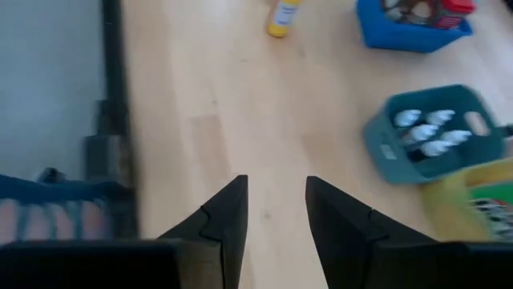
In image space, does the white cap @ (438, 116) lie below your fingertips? No.
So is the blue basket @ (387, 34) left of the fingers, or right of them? It's right for the blue basket @ (387, 34).
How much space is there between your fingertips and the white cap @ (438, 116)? Approximately 31.8 cm.
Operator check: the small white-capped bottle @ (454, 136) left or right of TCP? Right, that's it.
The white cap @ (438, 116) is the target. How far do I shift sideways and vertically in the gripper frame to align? The in-plane displacement from the gripper axis to the white cap @ (438, 116) amounts to 22.3 cm to the right and 2.9 cm down.
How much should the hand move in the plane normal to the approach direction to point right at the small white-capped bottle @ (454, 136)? Go 23.8 cm to the right and 5.0 cm down.
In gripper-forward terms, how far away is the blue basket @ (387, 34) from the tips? 29.9 cm more.
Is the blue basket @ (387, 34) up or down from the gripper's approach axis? In the end effector's frame, pointing straight at the blue basket @ (387, 34) requires the gripper to move up.
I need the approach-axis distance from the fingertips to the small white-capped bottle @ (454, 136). Approximately 20.8 cm.
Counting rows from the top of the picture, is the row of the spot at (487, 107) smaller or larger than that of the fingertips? The row number is smaller for the spot at (487, 107).
